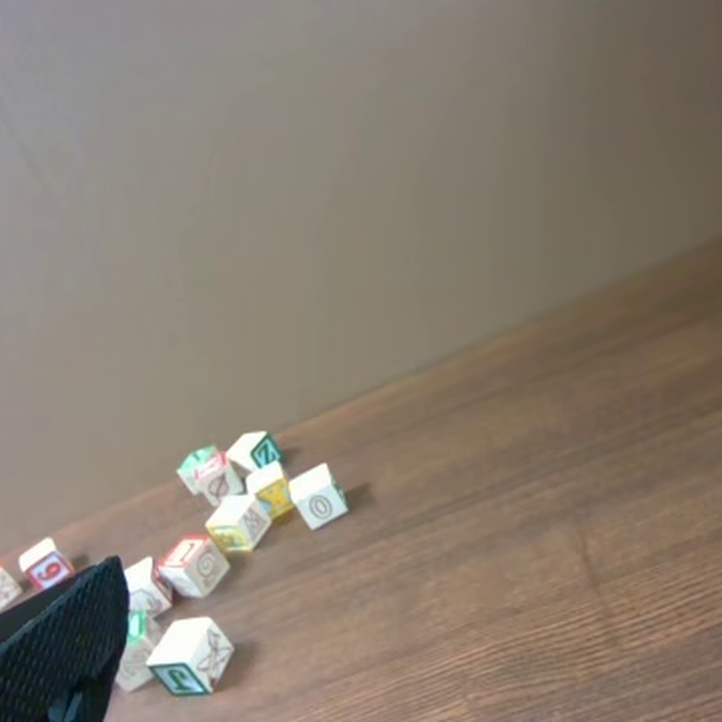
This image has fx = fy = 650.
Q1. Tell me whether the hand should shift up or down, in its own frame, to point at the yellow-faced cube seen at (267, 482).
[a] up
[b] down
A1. b

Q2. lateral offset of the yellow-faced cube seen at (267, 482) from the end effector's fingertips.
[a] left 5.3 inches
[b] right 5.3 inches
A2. a

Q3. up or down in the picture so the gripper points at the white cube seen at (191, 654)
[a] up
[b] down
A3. b

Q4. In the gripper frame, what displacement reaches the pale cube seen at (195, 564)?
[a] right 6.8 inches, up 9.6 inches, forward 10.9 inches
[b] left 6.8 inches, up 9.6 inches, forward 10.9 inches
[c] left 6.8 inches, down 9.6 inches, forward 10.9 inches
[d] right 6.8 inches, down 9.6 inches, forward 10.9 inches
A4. c

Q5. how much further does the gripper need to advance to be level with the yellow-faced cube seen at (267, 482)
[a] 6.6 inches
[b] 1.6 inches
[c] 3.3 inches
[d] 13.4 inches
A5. d

